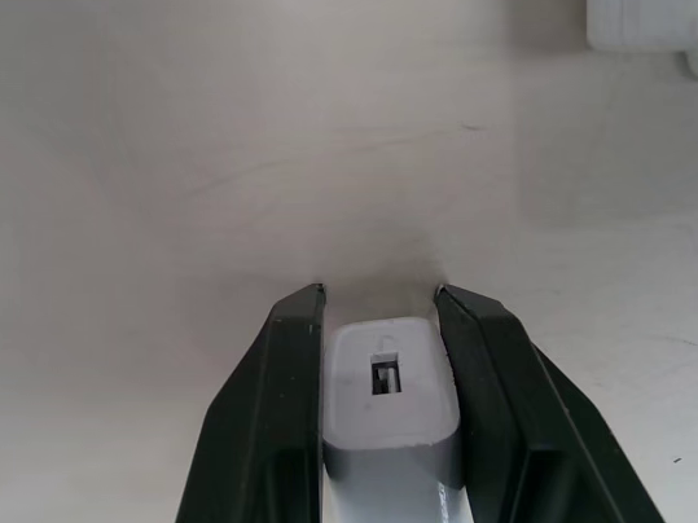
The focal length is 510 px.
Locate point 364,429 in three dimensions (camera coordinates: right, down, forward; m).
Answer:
(0.002, 0.024, 0.074)

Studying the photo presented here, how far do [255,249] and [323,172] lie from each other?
2.0cm

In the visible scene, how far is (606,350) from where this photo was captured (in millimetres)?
113

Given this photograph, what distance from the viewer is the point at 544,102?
0.293 feet

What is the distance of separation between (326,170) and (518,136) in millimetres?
35

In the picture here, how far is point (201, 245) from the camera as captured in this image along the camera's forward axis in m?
0.098

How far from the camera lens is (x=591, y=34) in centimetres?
8.1

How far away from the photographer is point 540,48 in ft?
0.280

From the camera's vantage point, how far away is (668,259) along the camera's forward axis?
0.103 meters

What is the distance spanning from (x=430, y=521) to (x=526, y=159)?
2.52 inches

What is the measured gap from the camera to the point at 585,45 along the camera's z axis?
8.5 cm

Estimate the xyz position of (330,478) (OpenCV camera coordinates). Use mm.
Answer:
(-3, 33, 76)

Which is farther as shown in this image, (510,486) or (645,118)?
(645,118)

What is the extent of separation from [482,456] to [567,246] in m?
0.050

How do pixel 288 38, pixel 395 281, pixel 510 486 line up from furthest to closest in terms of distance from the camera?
pixel 395 281, pixel 288 38, pixel 510 486

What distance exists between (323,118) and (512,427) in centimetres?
5.8

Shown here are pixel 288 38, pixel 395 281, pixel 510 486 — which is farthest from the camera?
pixel 395 281

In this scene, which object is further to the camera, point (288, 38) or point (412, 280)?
point (412, 280)

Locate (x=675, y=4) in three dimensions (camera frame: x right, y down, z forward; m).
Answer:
(0.044, -0.035, 0.069)

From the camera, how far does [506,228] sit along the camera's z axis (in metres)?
0.099

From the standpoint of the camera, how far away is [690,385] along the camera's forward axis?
11.7cm
